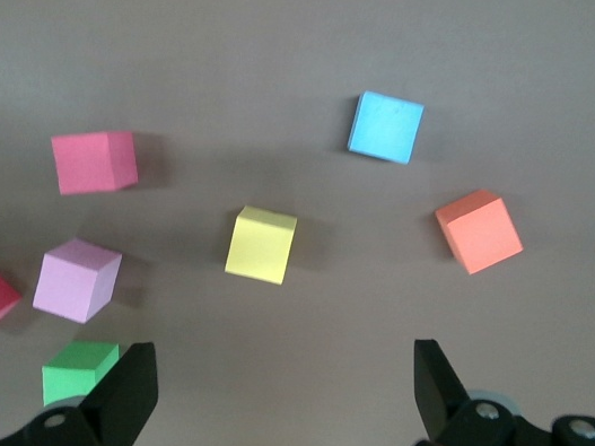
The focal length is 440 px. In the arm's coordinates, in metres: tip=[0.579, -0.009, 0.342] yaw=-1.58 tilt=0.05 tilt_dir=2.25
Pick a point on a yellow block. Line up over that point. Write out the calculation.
Yellow block: pixel (261, 245)
Where the gripper would land: (313, 196)
Gap right in the image ≈ -0.053 m
Gap up in the image ≈ -0.041 m
Image right, in the arm's axes = (cos(yaw), sin(yaw)) = (cos(-1.58), sin(-1.58)) = (-0.009, -1.000)
Image up, in the arm's axes = (-sin(yaw), cos(yaw)) = (1.000, -0.009)
Move = gap right × image right + gap up × image up = -0.053 × (-0.009, -1.000) + (-0.041) × (1.000, -0.009) = (-0.041, 0.053) m
Target = tip + move = (0.579, -0.009) + (-0.041, 0.053) = (0.538, 0.044) m
Length of the move = √((-0.041)² + 0.053²) = 0.067 m
Lined up already (within 0.02 m)? 0.067 ≥ 0.02, so no
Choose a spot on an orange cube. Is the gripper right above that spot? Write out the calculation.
Orange cube: pixel (479, 230)
Where the gripper would land: (313, 196)
Gap right in the image ≈ 0.173 m
Gap up in the image ≈ -0.028 m
Image right, in the arm's axes = (cos(yaw), sin(yaw)) = (cos(-1.58), sin(-1.58)) = (-0.009, -1.000)
Image up, in the arm's axes = (-sin(yaw), cos(yaw)) = (1.000, -0.009)
Move = gap right × image right + gap up × image up = 0.173 × (-0.009, -1.000) + (-0.028) × (1.000, -0.009) = (-0.030, -0.173) m
Target = tip + move = (0.579, -0.009) + (-0.030, -0.173) = (0.549, -0.182) m
Length of the move = √((-0.030)² + (-0.173)²) = 0.176 m
Lined up (within 0.02 m)? 0.176 ≥ 0.02, so no
